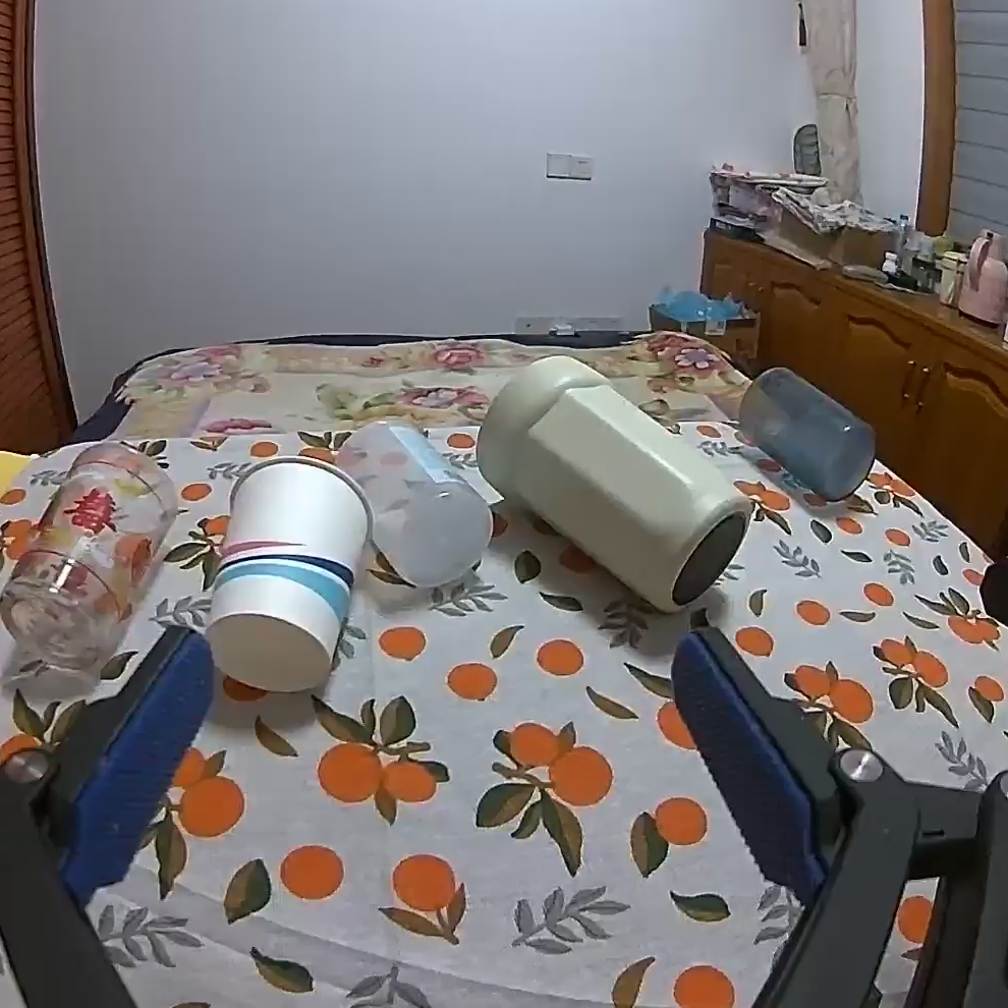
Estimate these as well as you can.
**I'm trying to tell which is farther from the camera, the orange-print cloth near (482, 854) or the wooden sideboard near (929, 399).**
The wooden sideboard

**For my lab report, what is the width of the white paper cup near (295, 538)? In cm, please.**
~5.4cm

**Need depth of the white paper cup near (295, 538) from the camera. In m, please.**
~0.243m

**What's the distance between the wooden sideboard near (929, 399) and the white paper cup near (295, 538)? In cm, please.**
~158.5cm

